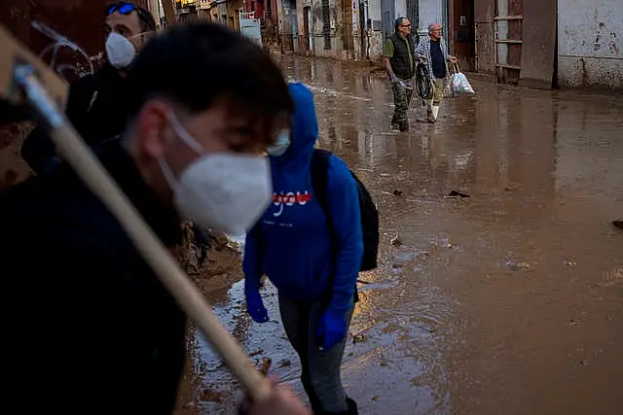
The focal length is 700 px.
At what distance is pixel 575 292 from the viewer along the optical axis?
15.1ft

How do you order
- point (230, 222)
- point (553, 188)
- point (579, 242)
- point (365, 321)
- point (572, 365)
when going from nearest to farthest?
point (230, 222) → point (572, 365) → point (365, 321) → point (579, 242) → point (553, 188)

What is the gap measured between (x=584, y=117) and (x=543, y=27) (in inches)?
204

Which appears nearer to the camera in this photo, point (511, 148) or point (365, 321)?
point (365, 321)

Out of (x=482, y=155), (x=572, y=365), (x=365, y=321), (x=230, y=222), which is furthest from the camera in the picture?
(x=482, y=155)

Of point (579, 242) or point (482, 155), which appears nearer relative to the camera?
point (579, 242)

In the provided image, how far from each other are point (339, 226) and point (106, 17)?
6.57 feet

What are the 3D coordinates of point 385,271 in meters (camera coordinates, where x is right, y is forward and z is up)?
(0.56, 5.22, -0.48)

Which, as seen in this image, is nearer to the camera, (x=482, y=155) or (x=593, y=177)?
(x=593, y=177)

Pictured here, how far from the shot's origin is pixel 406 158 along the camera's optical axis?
9.01 metres

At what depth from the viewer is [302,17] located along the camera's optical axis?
117 ft

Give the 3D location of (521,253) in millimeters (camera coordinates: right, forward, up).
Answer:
(1606, 5359, -350)

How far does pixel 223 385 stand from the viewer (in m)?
3.74

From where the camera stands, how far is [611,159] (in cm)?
795

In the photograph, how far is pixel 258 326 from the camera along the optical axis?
14.5ft

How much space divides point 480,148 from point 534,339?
5576 mm

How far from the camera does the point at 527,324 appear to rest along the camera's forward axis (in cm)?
422

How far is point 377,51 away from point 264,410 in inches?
1016

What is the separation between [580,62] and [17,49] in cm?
1484

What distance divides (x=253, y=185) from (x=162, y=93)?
0.25 metres

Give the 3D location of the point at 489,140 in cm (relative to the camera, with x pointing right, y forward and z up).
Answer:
(248, 976, 94)

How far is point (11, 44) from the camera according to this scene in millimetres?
1055

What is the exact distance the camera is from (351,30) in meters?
29.2
